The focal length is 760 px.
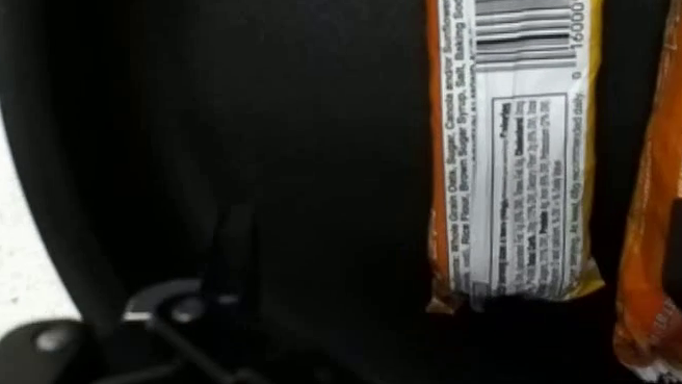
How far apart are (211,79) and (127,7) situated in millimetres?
30

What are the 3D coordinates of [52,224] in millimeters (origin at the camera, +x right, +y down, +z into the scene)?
(-65, 7, 169)

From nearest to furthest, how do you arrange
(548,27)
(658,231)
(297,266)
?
1. (548,27)
2. (658,231)
3. (297,266)

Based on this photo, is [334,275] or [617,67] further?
[334,275]

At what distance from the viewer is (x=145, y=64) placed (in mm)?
198

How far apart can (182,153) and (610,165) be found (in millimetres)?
118

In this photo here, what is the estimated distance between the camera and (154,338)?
0.112 meters

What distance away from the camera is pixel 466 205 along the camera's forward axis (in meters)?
0.192

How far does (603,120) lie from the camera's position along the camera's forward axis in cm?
20.6

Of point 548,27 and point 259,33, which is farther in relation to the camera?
point 259,33

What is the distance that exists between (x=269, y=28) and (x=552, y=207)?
0.286 ft

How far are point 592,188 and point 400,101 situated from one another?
5.5 centimetres

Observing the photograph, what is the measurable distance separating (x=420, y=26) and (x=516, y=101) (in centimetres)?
3.7

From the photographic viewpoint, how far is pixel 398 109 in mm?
209

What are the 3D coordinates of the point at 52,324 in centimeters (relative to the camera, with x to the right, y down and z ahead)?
(-4.2, 1.9, 10.9)

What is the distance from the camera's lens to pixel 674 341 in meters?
0.202

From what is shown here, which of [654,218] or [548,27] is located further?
[654,218]

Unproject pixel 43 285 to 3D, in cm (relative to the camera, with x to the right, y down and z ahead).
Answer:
(-9.6, 3.0, 24.3)

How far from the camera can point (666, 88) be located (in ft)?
0.624

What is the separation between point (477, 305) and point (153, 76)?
0.357 feet

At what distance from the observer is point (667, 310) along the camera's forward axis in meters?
0.198

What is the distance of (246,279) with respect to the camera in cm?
12.6

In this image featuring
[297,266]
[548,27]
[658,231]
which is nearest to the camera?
[548,27]
